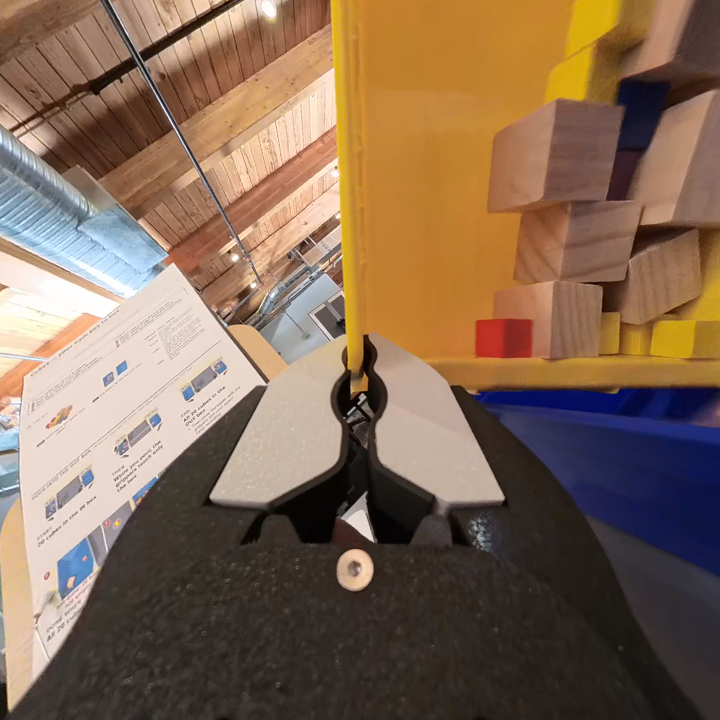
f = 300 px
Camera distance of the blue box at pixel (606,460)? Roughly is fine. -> About 11 cm.
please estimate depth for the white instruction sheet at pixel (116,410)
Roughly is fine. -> The camera is 36 cm from the white instruction sheet at pixel (116,410).
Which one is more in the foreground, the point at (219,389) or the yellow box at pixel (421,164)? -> It looks like the yellow box at pixel (421,164) is nearer.
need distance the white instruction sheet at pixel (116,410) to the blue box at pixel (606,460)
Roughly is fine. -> Estimated: 46 cm.
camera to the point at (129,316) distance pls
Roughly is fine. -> 46 cm.
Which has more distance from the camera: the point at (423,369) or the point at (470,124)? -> That's the point at (470,124).
